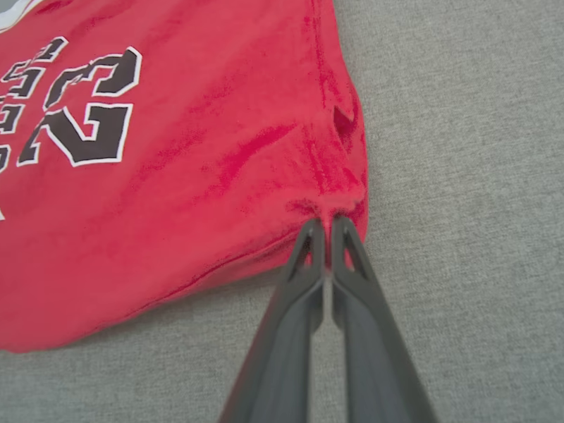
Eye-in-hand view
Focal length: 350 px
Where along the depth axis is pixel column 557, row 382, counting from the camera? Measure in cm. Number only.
12.3
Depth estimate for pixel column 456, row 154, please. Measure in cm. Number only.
16.3
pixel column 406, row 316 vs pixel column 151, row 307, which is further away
pixel column 151, row 307
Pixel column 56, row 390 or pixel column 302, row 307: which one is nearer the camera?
pixel column 302, row 307
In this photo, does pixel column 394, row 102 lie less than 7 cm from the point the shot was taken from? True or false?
false
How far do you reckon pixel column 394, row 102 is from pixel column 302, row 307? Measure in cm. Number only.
14.6
